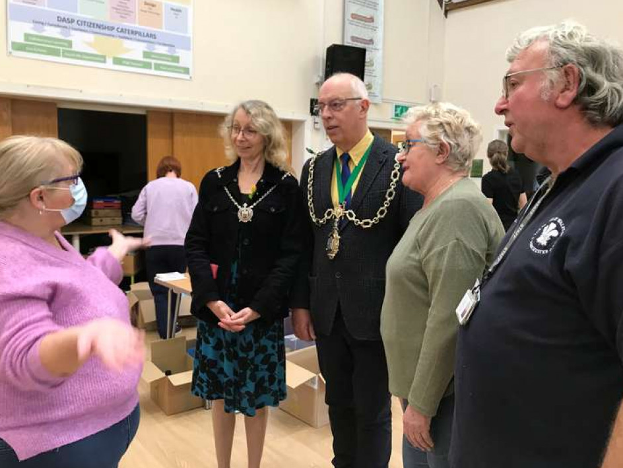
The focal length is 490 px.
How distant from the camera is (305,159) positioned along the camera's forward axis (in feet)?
19.5

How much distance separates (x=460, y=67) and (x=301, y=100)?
2.64 m

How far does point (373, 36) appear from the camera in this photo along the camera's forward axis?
6.39 meters

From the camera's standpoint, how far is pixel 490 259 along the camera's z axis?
131 cm

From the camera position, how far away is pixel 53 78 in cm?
423

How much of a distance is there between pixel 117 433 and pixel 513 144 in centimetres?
114

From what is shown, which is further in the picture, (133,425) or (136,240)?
(136,240)

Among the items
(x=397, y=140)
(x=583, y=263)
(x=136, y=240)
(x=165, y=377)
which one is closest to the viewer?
(x=583, y=263)

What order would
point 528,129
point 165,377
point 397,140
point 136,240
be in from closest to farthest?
point 528,129 < point 136,240 < point 165,377 < point 397,140

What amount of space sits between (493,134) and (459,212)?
5.87 metres

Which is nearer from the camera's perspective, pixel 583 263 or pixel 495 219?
pixel 583 263

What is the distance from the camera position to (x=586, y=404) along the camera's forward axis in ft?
2.73

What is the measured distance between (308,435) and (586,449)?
1.98 meters

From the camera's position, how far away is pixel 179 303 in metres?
3.89

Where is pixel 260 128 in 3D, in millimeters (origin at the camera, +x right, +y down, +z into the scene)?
(-200, -413, 1903)

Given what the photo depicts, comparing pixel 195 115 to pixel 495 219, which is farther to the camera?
pixel 195 115

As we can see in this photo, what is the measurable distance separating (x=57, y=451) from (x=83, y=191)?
2.06 feet

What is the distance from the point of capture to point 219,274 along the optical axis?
6.34 ft

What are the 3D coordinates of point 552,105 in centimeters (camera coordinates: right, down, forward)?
(45, -24, 91)

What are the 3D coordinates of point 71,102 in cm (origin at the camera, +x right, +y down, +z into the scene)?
(-221, -121, 449)

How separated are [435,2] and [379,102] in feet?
6.02

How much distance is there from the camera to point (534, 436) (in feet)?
2.98

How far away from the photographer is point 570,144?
0.91m
